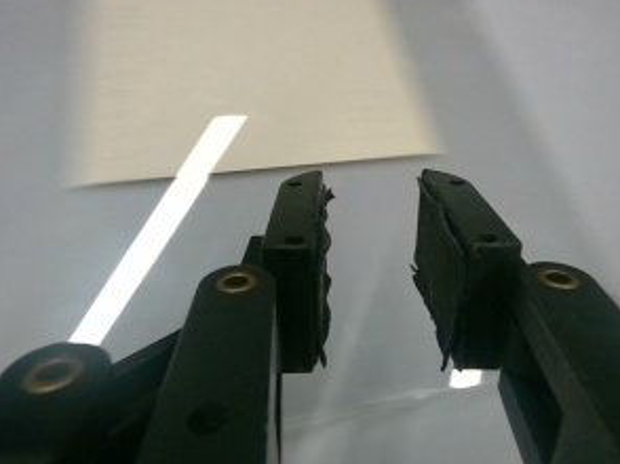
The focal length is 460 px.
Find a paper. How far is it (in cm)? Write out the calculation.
Position in the image: (277, 51)
Opposite edges: (80, 82), (406, 54)
Size in pixels = sqrt((406 - 80)^2 + (82 - 54)^2) = 327 px
Physical size ≈ 13.8 cm
Distance from the camera = focal length * physical size / size in pixels = 460 * 13.8 / 327 = 19.4 cm
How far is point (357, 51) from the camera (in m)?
0.209
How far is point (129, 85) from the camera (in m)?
0.180
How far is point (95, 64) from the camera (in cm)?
18.3
